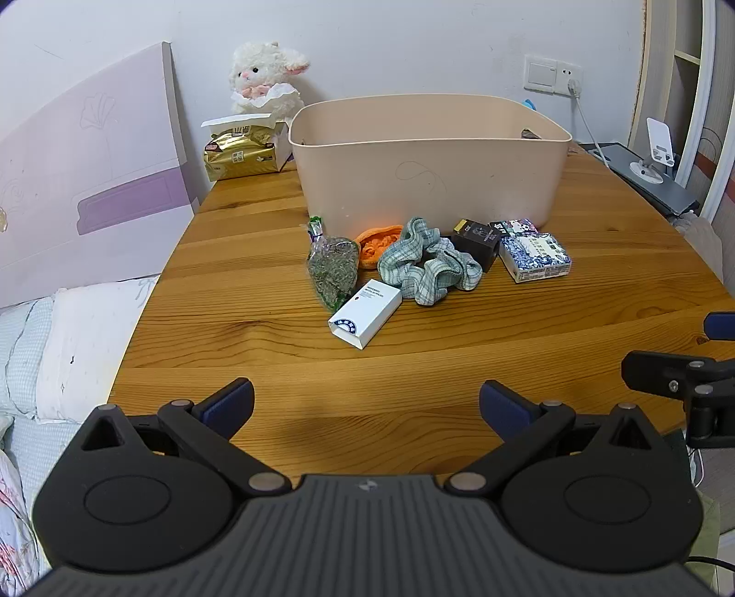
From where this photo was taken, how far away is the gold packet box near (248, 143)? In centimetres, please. 50 cm.
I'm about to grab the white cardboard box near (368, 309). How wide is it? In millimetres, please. 34 mm.
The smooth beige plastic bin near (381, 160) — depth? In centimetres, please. 28 cm.
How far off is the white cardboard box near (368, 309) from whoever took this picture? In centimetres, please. 27 cm.
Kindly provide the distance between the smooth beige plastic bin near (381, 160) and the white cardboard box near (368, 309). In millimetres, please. 127 mm.
